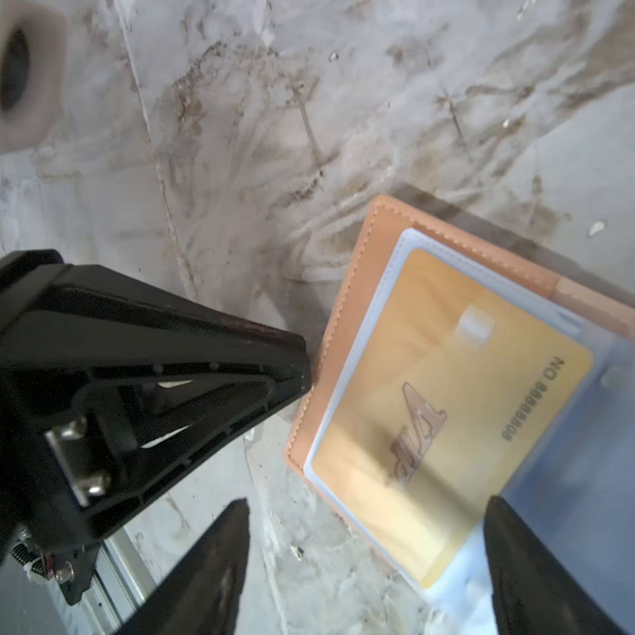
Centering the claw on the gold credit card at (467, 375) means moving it 3cm right and 3cm up.
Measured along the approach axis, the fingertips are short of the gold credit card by 2cm.
